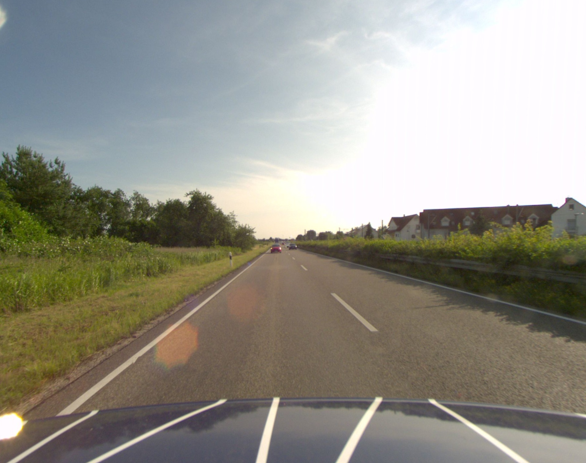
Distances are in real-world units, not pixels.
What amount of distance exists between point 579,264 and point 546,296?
0.95 m

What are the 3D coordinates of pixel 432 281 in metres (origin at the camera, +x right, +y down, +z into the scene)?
(5.03, 1.83, 11.23)

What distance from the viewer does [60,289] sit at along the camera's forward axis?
30.3ft

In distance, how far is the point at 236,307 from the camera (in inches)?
311

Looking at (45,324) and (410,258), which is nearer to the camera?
(45,324)

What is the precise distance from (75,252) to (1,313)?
1158 cm

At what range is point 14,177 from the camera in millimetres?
24371

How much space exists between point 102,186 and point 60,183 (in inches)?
1259

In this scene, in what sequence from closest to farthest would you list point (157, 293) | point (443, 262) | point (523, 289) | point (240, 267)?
1. point (523, 289)
2. point (157, 293)
3. point (443, 262)
4. point (240, 267)

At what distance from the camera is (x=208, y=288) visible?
37.8 feet

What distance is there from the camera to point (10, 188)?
79.7ft

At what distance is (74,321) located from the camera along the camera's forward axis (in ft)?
21.5

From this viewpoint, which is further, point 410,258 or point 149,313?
point 410,258

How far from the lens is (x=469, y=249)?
37.1 ft

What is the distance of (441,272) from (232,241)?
5369 centimetres

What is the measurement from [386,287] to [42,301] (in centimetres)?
1098

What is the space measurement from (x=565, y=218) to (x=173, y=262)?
5995 centimetres

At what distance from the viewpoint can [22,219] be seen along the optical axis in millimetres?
20859

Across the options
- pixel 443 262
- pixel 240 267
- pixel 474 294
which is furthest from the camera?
pixel 240 267

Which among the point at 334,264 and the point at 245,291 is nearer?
the point at 245,291

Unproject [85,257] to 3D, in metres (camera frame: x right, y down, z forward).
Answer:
(-12.18, 1.52, 16.97)

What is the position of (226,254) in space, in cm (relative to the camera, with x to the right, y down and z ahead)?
(-946, 321, 4150)

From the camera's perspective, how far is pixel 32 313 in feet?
26.4
